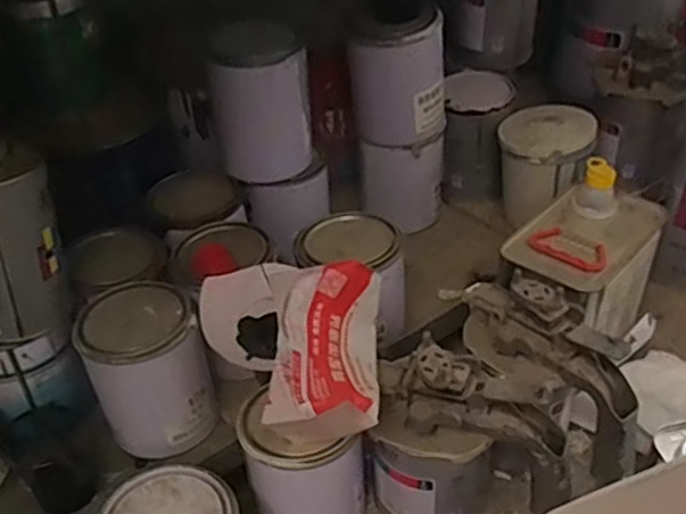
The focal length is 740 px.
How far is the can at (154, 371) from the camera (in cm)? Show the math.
Opposite edges: (116, 286), (187, 452)
Actual size ~ 17.1 cm
Size in the image = sqrt((187 - 116)**2 + (452 - 286)**2) = 181 px
Depth = focal length * actual size / size in the image = 740 * 17.1 / 181 = 69.9 cm
